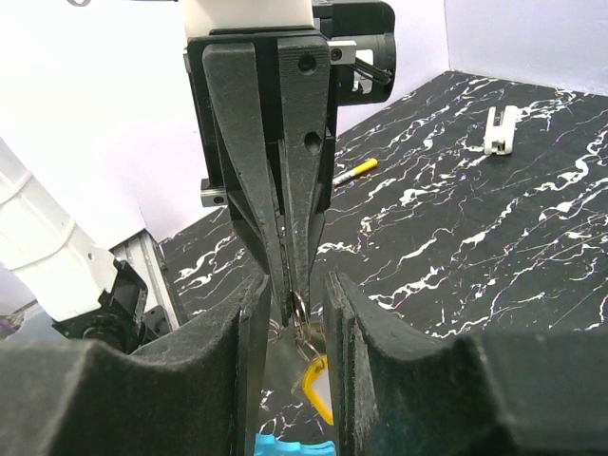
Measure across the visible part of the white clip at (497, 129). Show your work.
Physical span ≈ 3.7 cm
Opposite edges: (487, 128), (514, 132)
Span in the image = √((514 − 487)² + (132 − 128)²) = 27 px
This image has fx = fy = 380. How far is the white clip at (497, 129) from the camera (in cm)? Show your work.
Depth = focal length × physical span ÷ span in the image = 380 × 3.7 ÷ 27 = 52.1 cm
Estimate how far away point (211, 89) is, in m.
0.155
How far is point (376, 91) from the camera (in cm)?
25.0
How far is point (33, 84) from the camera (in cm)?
52.4
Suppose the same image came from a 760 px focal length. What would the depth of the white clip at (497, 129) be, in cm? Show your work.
Depth = focal length × physical span ÷ span in the image = 760 × 3.7 ÷ 27 = 104.1 cm
